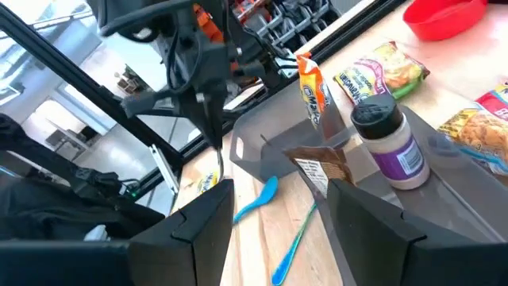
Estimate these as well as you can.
- How much farther forward along the gripper's axis is the brown packet at <320, 161> than the fingertips? Measure in meters. Format: JSON
- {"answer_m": 0.141}
- The brown packet at <320, 161> — left of the gripper or not? Format: JSON
- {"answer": false}
